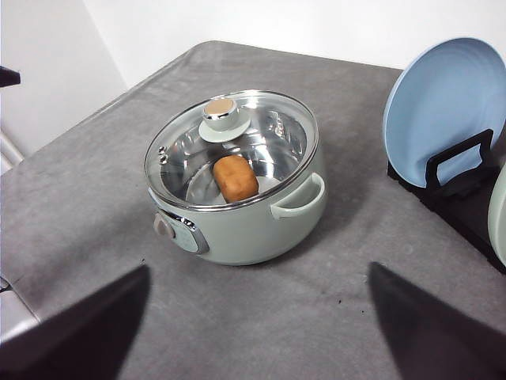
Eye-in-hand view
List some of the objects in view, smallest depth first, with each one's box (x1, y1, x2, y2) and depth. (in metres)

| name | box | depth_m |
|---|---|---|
| orange bread roll | [213, 155, 259, 203] | 0.490 |
| light blue plate | [383, 38, 506, 188] | 0.491 |
| black dish rack | [387, 129, 506, 275] | 0.494 |
| light green electric pot | [145, 90, 327, 265] | 0.549 |

